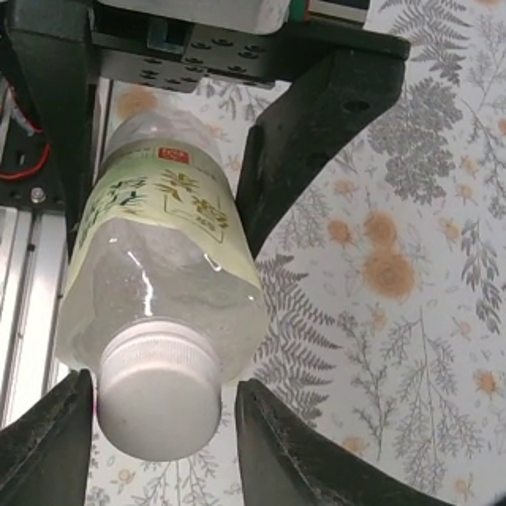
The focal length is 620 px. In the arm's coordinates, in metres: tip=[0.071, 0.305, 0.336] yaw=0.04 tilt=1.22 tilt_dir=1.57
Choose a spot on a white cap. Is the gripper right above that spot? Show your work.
White cap: pixel (158, 375)
Going straight down, the gripper lands at: (163, 390)
Error right in the image ≈ -0.002 m
Error up in the image ≈ 0.000 m
Image right, in the arm's axes = (cos(yaw), sin(yaw)) = (cos(0.04), sin(0.04)) = (0.999, 0.040)
Image up, in the arm's axes = (-sin(yaw), cos(yaw)) = (-0.040, 0.999)
Move = error right * image right + error up * image up = -0.002 * (0.999, 0.040) + 0.000 * (-0.040, 0.999) = (-0.002, 0.000) m
New position = tip + move = (0.071, 0.305) + (-0.002, 0.000) = (0.069, 0.305) m
Distance to move = sqrt((-0.002)^2 + 0.000^2) = 0.002 m
Lined up (within 0.02 m)? 0.002 < 0.02, so yes
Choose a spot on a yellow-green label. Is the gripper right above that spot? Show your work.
Yellow-green label: pixel (162, 182)
Going straight down, the gripper lands at: (163, 390)
Error right in the image ≈ 0.002 m
Error up in the image ≈ 0.074 m
Image right, in the arm's axes = (cos(yaw), sin(yaw)) = (cos(0.04), sin(0.04)) = (0.999, 0.040)
Image up, in the arm's axes = (-sin(yaw), cos(yaw)) = (-0.040, 0.999)
Move = error right * image right + error up * image up = 0.002 * (0.999, 0.040) + 0.074 * (-0.040, 0.999) = (-0.001, 0.074) m
New position = tip + move = (0.071, 0.305) + (-0.001, 0.074) = (0.070, 0.379) m
Distance to move = sqrt((-0.001)^2 + 0.074^2) = 0.074 m
Lined up (within 0.02 m)? 0.074 >= 0.02, so no
